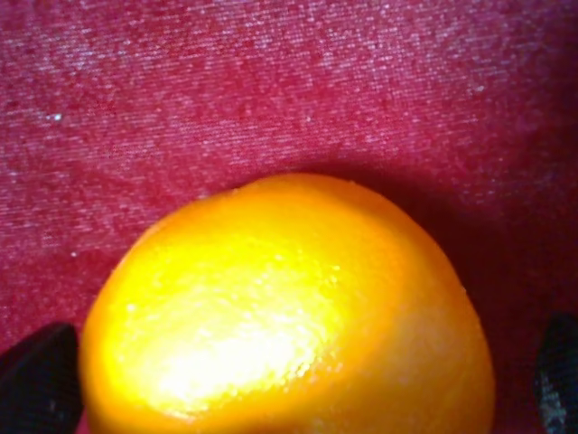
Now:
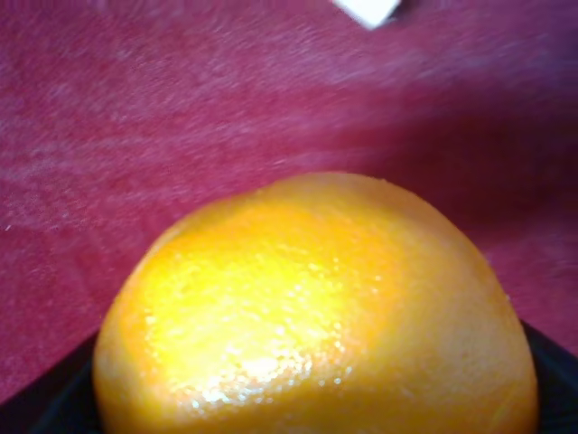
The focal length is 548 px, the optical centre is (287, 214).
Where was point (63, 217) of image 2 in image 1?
hidden
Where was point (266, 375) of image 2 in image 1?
moved
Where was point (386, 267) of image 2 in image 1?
moved
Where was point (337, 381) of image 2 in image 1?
moved
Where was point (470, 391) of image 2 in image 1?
moved
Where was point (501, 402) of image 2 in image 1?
moved
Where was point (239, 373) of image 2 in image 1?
moved
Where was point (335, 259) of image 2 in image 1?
moved
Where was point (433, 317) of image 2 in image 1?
moved
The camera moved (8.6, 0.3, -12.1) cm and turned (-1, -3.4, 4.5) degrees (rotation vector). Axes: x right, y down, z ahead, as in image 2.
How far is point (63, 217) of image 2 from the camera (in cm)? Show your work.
In image 1: hidden, so can't triangulate
Depth by eye ≈ 26.3 cm
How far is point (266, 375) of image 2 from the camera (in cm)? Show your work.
In image 1: it moved, so can't triangulate
Depth by eye ≈ 7.0 cm
